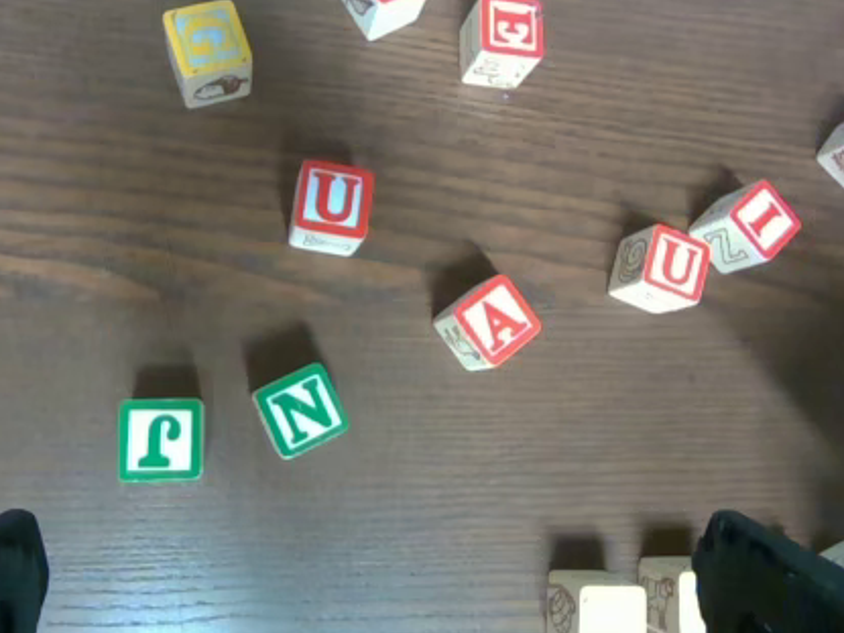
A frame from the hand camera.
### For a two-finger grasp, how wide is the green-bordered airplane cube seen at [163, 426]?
Roughly 31 mm

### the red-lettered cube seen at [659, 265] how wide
Roughly 41 mm

